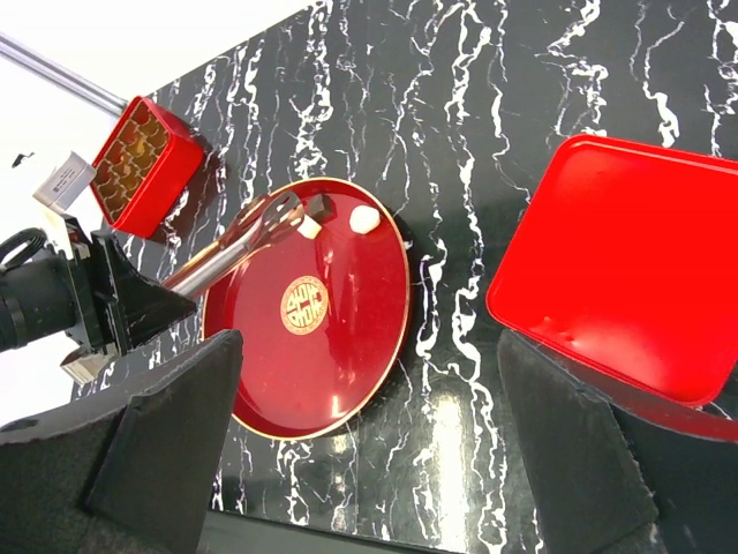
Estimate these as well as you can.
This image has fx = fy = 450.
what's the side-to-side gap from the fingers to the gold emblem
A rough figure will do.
To be in line with the gold emblem, the fingertips should slide 3 inches left.
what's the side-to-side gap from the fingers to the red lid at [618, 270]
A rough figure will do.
To be in line with the red lid at [618, 270], the fingertips should slide 8 inches right.
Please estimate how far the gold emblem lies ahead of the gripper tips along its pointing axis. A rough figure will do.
To be level with the gold emblem, the gripper must still advance 9 inches.
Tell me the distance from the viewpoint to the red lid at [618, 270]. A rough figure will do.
The picture puts the red lid at [618, 270] at a depth of 15 inches.
